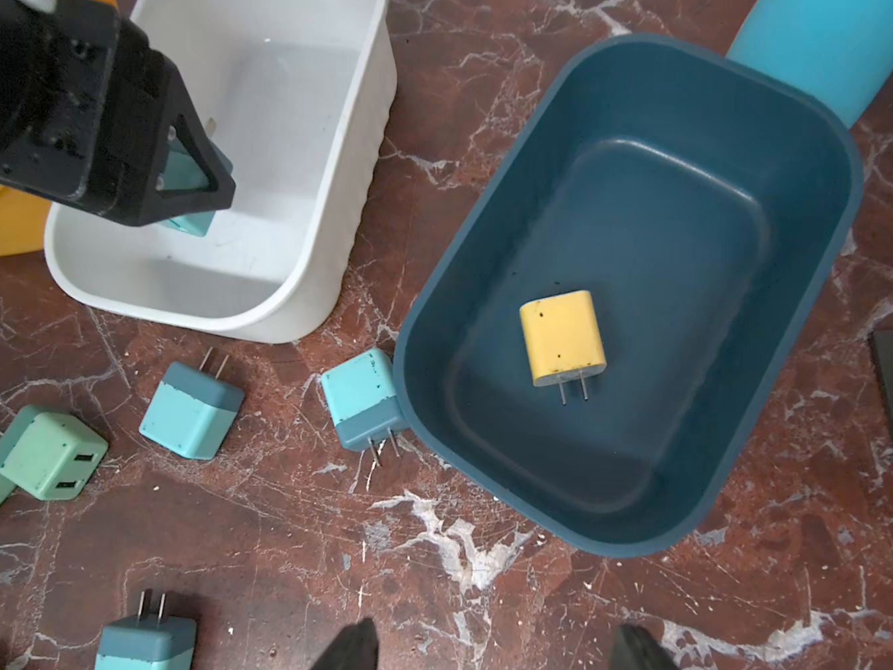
To push the dark blue plastic box seen at (675, 187) off the nearer of the photo's left and right edges, which side of it do I poke, right or left?
Answer: Left
Which side of the image has the dark blue plastic box seen at (675, 187) in it, left or right?
Answer: Right
